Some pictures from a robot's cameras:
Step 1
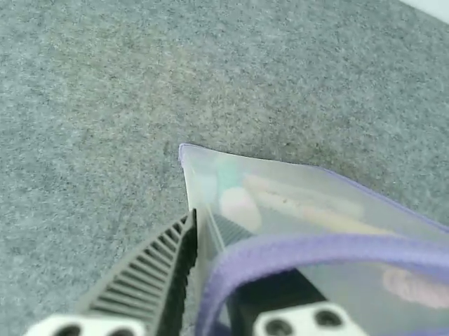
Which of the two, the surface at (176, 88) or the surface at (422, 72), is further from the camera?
the surface at (422, 72)
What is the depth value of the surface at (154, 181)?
10.7 inches
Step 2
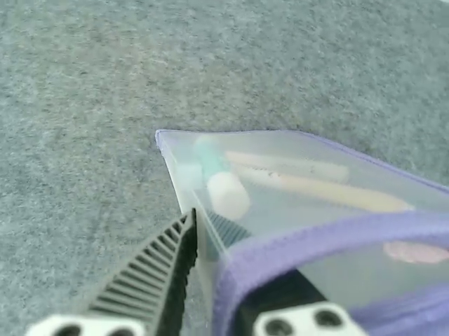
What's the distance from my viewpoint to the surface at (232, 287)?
3.6 inches
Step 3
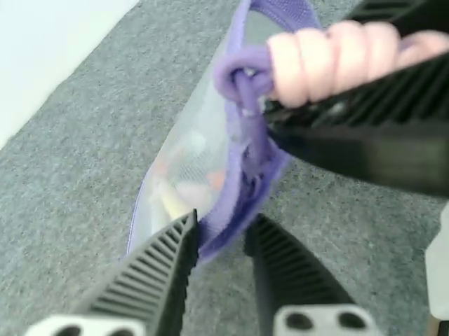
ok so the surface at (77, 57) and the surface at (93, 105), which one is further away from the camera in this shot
the surface at (77, 57)
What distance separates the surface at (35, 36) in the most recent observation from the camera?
17.3 inches
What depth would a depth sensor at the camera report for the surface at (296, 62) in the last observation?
2.8 inches
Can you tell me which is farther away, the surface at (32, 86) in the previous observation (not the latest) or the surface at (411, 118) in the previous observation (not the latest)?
the surface at (411, 118) in the previous observation (not the latest)
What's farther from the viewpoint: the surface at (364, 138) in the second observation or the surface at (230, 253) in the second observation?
the surface at (364, 138) in the second observation
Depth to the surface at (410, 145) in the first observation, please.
12.8 inches
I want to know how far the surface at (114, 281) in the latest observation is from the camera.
3.5 inches
